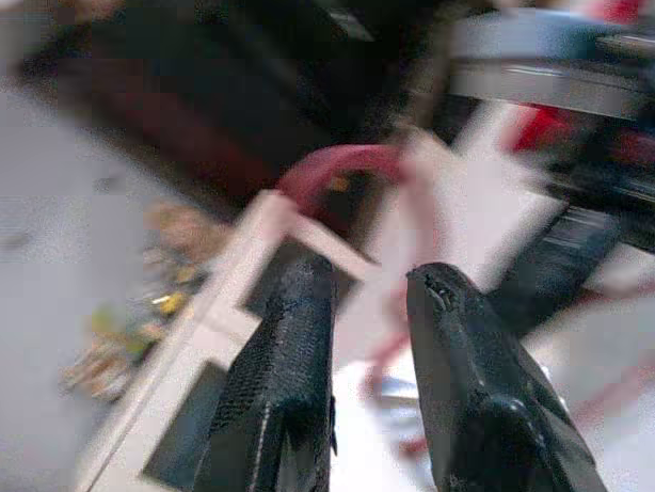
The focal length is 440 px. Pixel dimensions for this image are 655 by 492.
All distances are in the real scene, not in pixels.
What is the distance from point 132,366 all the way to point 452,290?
1175 millimetres

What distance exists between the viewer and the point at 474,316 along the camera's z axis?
0.235ft

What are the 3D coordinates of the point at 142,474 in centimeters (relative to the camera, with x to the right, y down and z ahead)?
(-37.7, 46.5, 88.1)

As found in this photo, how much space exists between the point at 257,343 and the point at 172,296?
3.907 ft

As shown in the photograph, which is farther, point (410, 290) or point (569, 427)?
point (410, 290)

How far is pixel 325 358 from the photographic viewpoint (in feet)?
0.22

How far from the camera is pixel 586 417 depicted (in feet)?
0.96

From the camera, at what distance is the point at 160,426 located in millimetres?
906

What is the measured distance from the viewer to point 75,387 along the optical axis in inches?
42.86

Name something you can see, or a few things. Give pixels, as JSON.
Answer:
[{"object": "white cabinet", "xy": [204, 385]}, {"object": "red hook", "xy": [337, 172]}]

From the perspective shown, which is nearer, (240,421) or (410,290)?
(240,421)

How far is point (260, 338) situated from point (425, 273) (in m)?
0.04

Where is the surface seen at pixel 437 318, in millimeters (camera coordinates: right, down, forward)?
(19, 13, 75)

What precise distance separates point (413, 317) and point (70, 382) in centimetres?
123.1

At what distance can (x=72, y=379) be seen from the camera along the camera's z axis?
1.08 meters

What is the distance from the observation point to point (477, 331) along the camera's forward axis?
0.223 ft

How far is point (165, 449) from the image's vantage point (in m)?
0.91

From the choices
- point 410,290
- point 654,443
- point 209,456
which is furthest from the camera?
point 654,443
